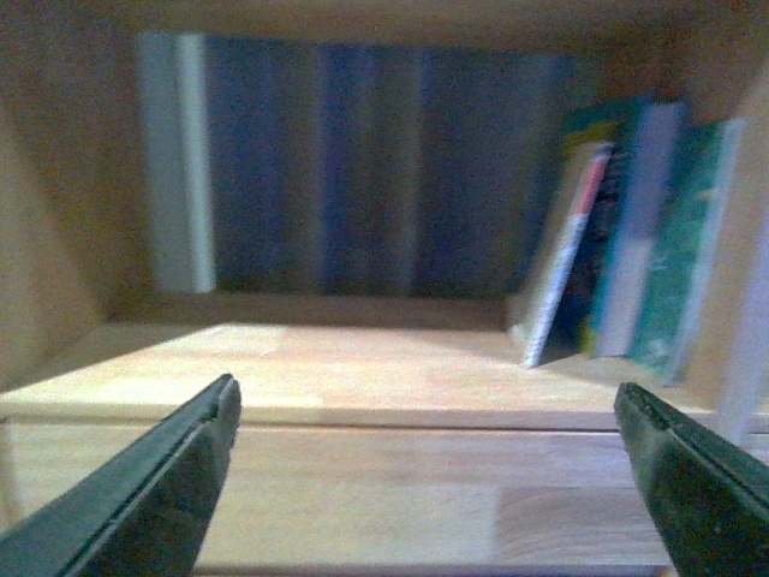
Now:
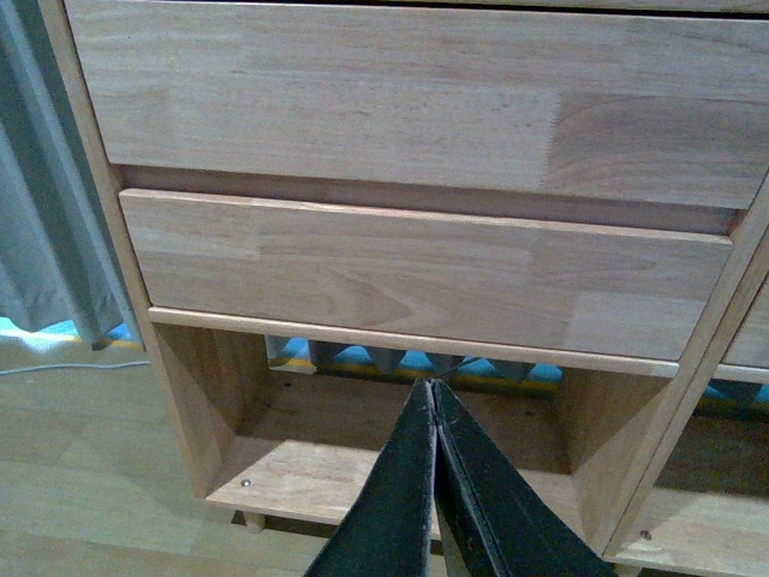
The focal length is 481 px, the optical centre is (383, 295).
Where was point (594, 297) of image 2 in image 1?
out of view
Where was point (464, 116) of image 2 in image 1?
[414, 508]
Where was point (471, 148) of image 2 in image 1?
[422, 533]
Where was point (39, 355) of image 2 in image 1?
out of view
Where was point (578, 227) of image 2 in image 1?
out of view
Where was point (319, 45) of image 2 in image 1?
[274, 458]
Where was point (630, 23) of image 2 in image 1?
[550, 438]
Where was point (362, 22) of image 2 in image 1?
[316, 441]
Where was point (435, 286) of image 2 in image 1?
out of view
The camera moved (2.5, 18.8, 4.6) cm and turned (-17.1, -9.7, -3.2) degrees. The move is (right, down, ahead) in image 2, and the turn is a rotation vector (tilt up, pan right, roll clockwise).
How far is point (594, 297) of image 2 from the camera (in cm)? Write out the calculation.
Same point in image 1: out of view, so can't triangulate
Depth: about 42.6 cm
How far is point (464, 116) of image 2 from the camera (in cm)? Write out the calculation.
Same point in image 1: (414, 508)
Lens distortion: small
With the camera's turn undone = (414, 508) rotated by (17.1, 9.7, 3.2) degrees = (485, 358)
Shift in y = 358 - 116 = 242 px
Pixels from centre = 358 - 295 = 63 px
Depth = (focal length * move down - pixels from centre * move ahead) / shift = (481 * 18.8 - 63 * 4.6) / 242 = (9042.8 - 289.8) / 242 = 8753 / 242 = 36.2 cm
